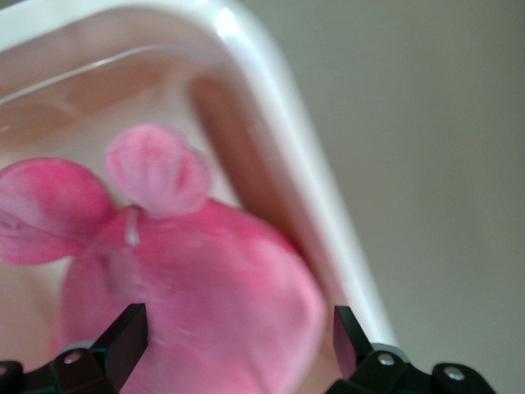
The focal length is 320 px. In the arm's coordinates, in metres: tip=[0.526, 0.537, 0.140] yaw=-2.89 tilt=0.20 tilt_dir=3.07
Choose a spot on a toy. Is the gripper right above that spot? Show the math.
Toy: pixel (228, 291)
Spot straight below the gripper: (242, 310)
Error right in the picture ≈ -0.007 m
Error up in the picture ≈ 0.009 m
Picture right, in the arm's axes = (cos(yaw), sin(yaw)) = (cos(-2.89), sin(-2.89)) = (-0.969, -0.249)
Picture up, in the arm's axes = (-sin(yaw), cos(yaw)) = (0.249, -0.969)
Move = error right × picture right + error up × picture up = -0.007 × (-0.969, -0.249) + 0.009 × (0.249, -0.969) = (0.009, -0.007) m
Goal = tip + move = (0.526, 0.537) + (0.009, -0.007) = (0.535, 0.530) m
Length of the move = √(0.009² + (-0.007)²) = 0.011 m
Lined up (within 0.02 m)? 0.011 < 0.02, so yes
